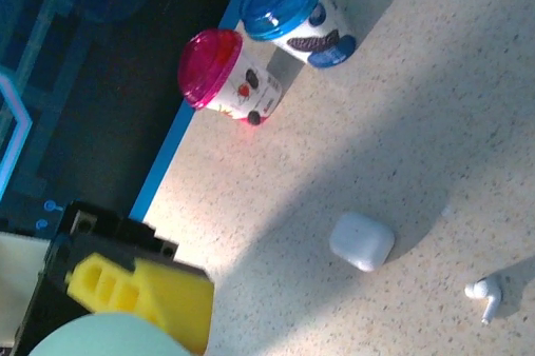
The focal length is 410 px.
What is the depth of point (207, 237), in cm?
56.5
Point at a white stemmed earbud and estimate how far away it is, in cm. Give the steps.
Location: (486, 289)
Opposite edges: (477, 281), (495, 311)
Span in the image = sqrt((495 - 477)^2 + (311 - 281)^2) = 35 px
Physical span: about 2.4 cm
Depth = focal length * physical span / span in the image = 410 * 2.4 / 35 = 28.1 cm
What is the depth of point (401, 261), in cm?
35.7
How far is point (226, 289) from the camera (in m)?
0.509
